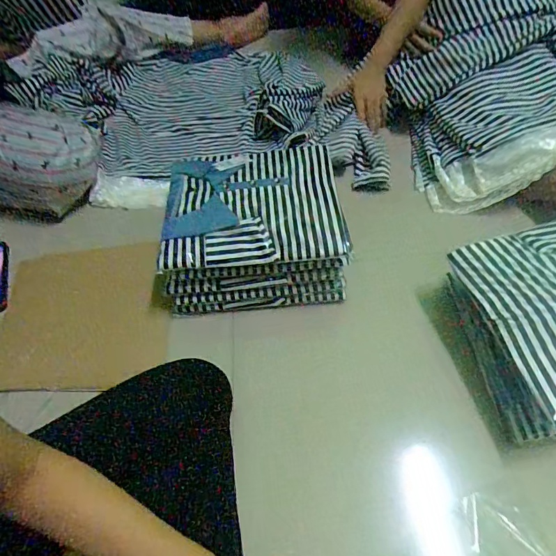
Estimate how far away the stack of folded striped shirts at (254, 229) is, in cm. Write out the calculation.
Opposite edges: (160, 239), (351, 240)
Physical size: about 33.6 cm
Apparent size = sqrt((351 - 160)^2 + (240 - 239)^2) = 191 px
Focal length: about 420 px
Depth = focal length * physical size / apparent size = 420 * 33.6 / 191 = 73.9 cm
